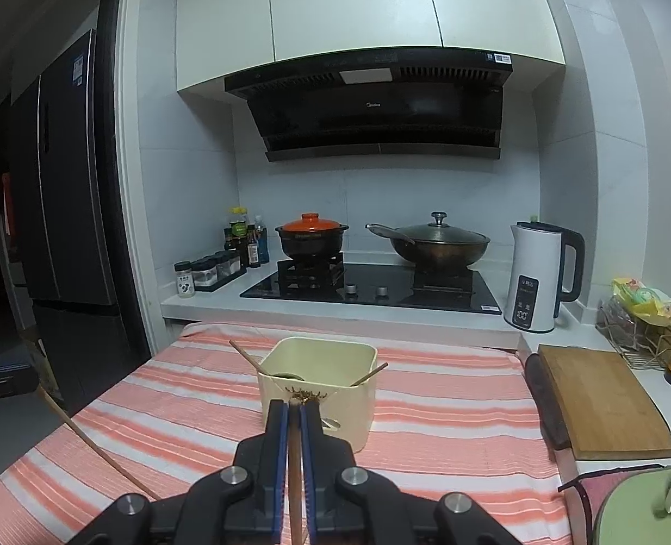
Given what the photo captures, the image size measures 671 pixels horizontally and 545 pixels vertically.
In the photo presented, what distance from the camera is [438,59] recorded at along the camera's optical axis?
77.3 centimetres

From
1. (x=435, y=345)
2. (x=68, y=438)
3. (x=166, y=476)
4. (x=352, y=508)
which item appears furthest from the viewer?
(x=435, y=345)

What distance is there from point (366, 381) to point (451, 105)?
956 millimetres

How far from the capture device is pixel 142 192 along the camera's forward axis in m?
0.861

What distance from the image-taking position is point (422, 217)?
126.0 cm

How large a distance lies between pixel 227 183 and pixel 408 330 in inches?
38.63

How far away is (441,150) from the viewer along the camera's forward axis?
1.169 metres

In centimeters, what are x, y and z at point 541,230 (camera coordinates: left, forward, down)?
(-46.2, 64.1, -10.9)

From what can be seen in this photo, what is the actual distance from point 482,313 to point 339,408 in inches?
21.22

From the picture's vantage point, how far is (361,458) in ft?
1.390

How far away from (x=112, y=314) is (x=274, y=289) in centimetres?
57.6

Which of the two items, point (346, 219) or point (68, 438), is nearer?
point (68, 438)

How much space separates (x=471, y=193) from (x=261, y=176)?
0.857 metres

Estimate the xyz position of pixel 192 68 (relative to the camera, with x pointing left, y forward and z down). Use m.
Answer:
(0.459, 0.930, -0.735)

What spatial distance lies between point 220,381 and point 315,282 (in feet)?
1.650

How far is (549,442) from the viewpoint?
0.401m

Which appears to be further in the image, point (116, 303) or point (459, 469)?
point (116, 303)

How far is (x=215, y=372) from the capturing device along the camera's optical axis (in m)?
0.657

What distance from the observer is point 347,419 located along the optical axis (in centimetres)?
41.9

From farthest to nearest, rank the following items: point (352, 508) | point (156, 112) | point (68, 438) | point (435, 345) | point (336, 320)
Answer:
1. point (156, 112)
2. point (336, 320)
3. point (435, 345)
4. point (68, 438)
5. point (352, 508)

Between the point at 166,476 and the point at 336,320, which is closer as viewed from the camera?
the point at 166,476

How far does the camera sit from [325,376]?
546 millimetres

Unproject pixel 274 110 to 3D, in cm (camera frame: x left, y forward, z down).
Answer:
(19.8, 109.5, -59.2)
